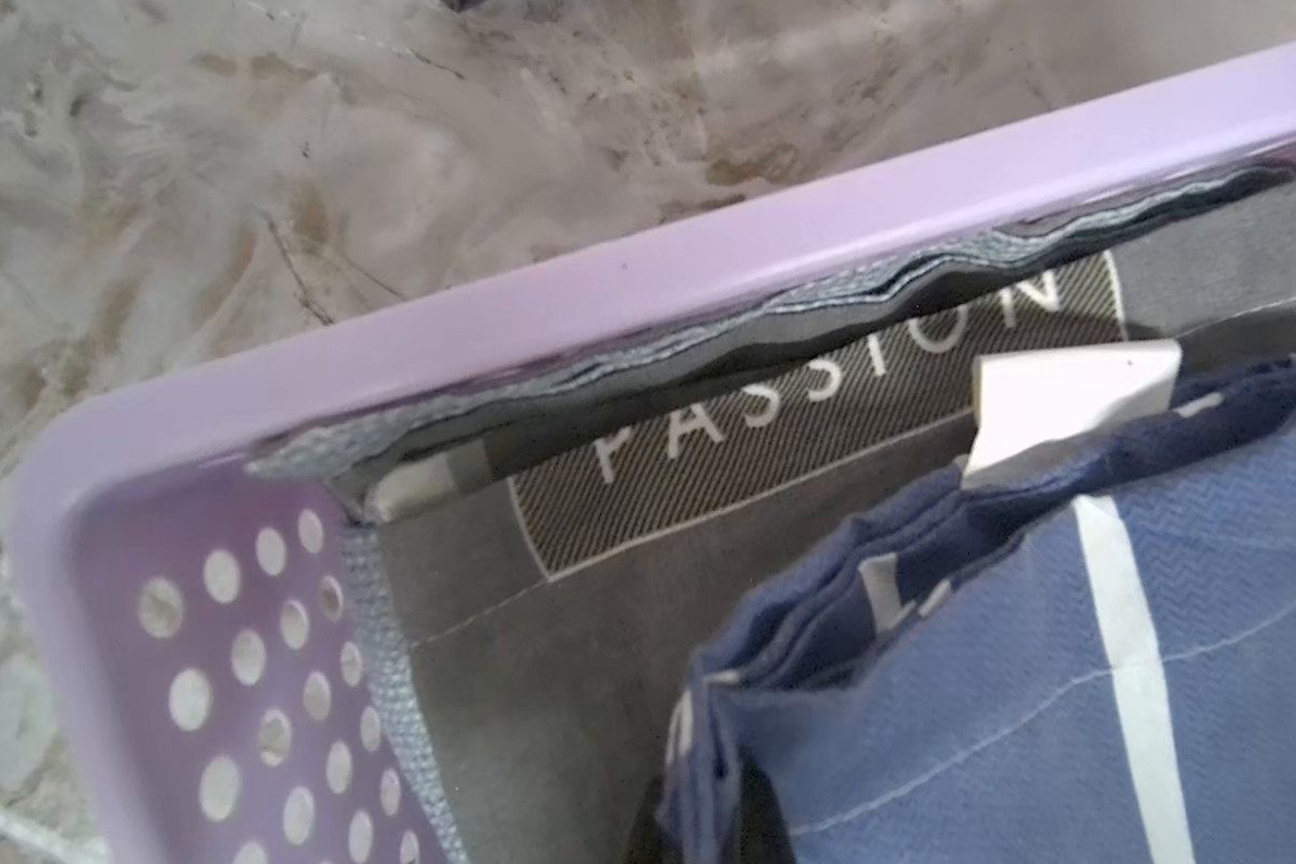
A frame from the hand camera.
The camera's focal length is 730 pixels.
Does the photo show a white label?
yes
